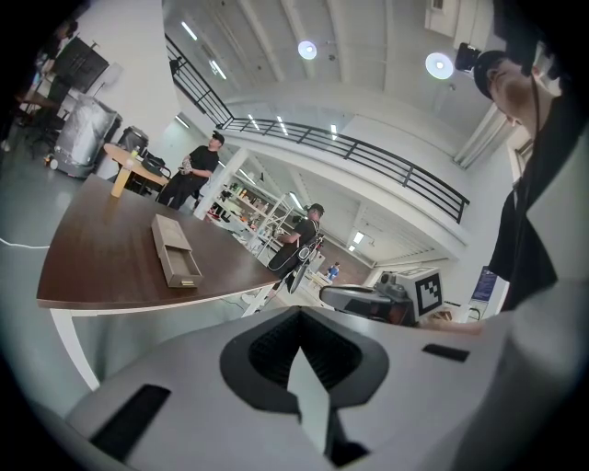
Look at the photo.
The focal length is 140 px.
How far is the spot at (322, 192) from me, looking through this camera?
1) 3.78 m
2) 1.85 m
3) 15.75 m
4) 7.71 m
1)
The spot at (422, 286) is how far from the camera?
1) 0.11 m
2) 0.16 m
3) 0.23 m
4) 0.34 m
2)
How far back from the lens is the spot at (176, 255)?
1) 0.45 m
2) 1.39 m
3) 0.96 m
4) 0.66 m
1)
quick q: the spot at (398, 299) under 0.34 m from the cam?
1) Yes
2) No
1)
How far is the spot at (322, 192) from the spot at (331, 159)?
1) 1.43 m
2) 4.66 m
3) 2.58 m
1)
